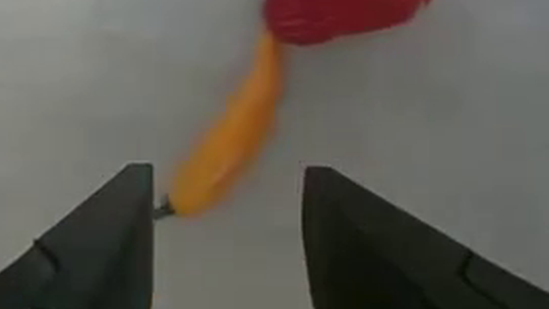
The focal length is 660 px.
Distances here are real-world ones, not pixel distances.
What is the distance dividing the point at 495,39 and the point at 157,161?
95 millimetres

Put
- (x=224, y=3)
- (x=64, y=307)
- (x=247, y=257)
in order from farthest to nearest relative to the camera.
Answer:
(x=247, y=257)
(x=224, y=3)
(x=64, y=307)

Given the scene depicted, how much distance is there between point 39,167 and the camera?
0.616 ft

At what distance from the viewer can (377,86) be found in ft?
0.596

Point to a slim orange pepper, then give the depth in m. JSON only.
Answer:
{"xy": [228, 145], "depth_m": 0.175}

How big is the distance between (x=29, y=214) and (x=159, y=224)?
3.9 centimetres

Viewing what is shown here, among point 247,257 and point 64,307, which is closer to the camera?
point 64,307

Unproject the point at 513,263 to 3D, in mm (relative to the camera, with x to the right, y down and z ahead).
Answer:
(64, 29, 199)

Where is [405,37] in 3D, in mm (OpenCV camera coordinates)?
(33, -31, 177)

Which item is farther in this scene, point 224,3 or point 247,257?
point 247,257

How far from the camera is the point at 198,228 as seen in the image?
0.638 ft

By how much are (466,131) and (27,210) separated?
126 mm

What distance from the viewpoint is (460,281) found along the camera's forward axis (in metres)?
0.073

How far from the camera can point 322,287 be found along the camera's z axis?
10.0 cm

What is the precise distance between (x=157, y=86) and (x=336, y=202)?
9.9 cm

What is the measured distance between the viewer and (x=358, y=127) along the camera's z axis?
0.608 ft

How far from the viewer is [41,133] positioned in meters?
0.184

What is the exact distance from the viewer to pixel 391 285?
0.255 feet
